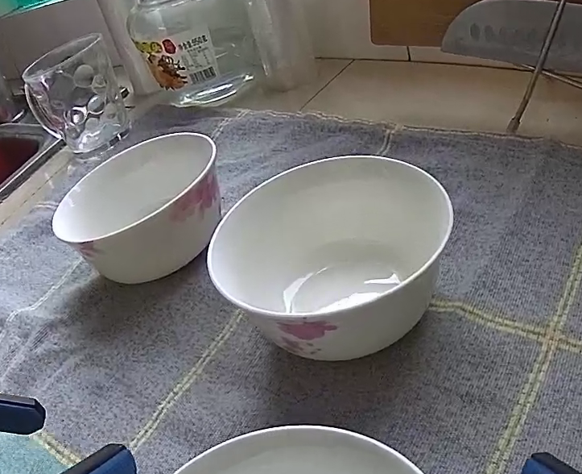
how far apart the spot at pixel (315, 84) and the spot at pixel (92, 305)
Give it in millimeters.
Approximately 285 mm.

how far apart the spot at pixel (231, 414) and the spot at pixel (538, 426)
Give it in millimeters.
Approximately 137 mm.

how far apart the spot at pixel (10, 212) and the spot at pixel (361, 37)
Give it in millimeters.
Approximately 356 mm.

Please determine whether the spot at pixel (92, 305) is closer to the camera than the spot at pixel (231, 414). (yes/no)
No.

Which has the larger depth value, the spot at pixel (538, 426) or the spot at pixel (361, 37)?
The spot at pixel (361, 37).

Where along the depth axis is the spot at pixel (10, 212), counting from the camera? Give it in millimeters.
Approximately 507 mm.

Tell me the distance from the viewpoint to the spot at pixel (315, 84). Give it in millimeters.
Approximately 528 mm.

Less than 300 mm from the camera: is that where the spot at pixel (344, 47) is? (yes/no)
No.

